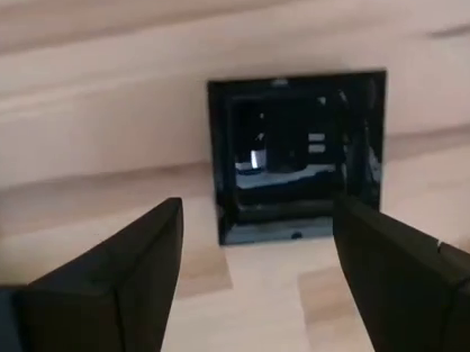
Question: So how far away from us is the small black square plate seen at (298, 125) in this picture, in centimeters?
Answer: Approx. 13.2 cm.

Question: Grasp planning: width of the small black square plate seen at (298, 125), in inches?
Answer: Approx. 2.5 in.

